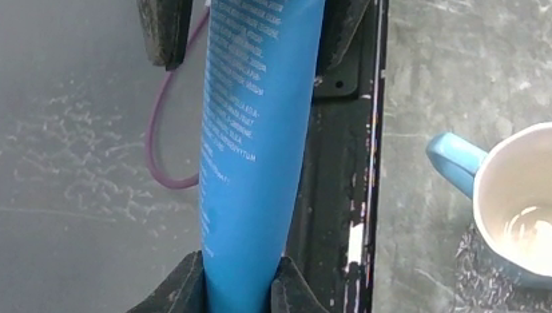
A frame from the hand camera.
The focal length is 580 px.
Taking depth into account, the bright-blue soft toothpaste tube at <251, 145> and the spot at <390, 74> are 15 inches apart.
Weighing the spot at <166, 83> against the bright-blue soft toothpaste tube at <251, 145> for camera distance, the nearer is the bright-blue soft toothpaste tube at <251, 145>.
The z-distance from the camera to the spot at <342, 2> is 4 inches.
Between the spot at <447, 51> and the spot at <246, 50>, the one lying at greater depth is the spot at <447, 51>.
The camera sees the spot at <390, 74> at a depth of 19 inches.
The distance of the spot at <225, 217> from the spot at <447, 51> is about 15 inches.
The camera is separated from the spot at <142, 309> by 4 inches.
